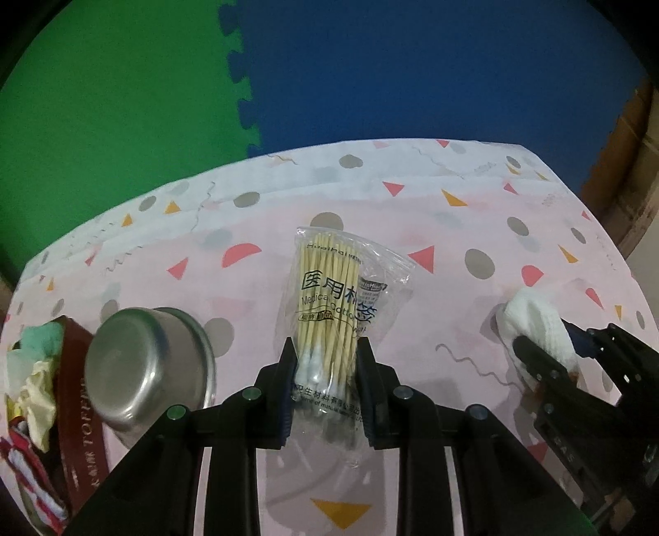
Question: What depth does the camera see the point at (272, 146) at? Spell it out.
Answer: Thirteen inches.

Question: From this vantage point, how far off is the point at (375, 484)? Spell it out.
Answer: Five inches.

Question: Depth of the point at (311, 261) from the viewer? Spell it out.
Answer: Five inches.

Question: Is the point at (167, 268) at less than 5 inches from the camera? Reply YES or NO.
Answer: NO.

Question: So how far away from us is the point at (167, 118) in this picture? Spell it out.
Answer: Ten inches.

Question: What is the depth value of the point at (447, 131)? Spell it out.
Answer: Fourteen inches.

